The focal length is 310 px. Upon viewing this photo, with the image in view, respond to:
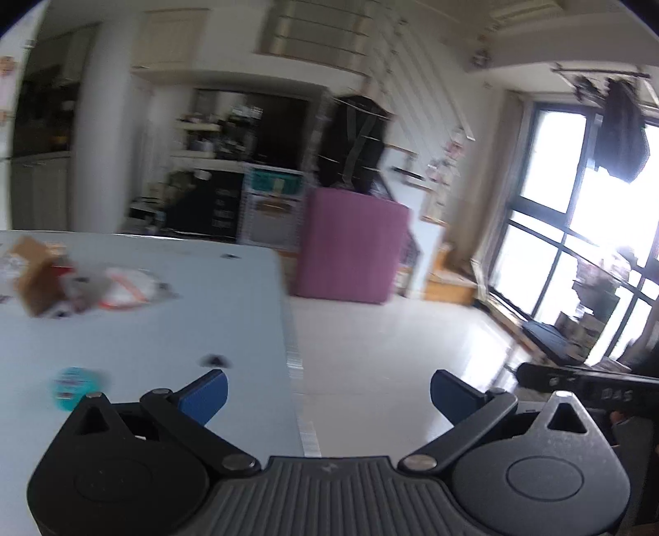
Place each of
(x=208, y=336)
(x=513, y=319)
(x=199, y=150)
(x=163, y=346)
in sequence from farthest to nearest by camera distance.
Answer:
(x=513, y=319) > (x=199, y=150) > (x=208, y=336) > (x=163, y=346)

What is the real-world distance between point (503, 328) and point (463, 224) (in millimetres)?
1096

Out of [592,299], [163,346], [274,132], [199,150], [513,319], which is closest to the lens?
[163,346]

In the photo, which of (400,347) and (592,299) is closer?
(592,299)

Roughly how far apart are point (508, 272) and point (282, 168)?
219.4cm

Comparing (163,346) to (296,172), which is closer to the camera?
(163,346)

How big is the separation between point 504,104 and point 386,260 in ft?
7.013

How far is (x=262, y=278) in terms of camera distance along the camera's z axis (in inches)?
20.79

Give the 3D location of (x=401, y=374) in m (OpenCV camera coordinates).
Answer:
(0.388, 0.382, 1.589)

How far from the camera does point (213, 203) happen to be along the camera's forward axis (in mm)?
1972

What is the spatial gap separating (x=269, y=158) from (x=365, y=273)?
1.153 meters

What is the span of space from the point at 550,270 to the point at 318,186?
196.4cm

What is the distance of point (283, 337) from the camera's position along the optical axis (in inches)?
15.12

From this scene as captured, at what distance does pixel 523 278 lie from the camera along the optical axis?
7.803ft

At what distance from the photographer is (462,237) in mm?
2860

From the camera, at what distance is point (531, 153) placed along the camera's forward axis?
2.220 metres

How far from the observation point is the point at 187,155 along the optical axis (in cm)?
178.9

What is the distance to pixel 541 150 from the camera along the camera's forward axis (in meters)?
2.113

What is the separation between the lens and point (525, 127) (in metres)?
2.121

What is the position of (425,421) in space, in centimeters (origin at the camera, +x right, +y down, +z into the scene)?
(44.6, 54.5, 129.9)

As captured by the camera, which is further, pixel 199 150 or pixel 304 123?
pixel 304 123

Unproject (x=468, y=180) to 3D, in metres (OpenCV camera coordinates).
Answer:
(1.343, -1.169, 2.596)

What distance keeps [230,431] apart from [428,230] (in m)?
2.330
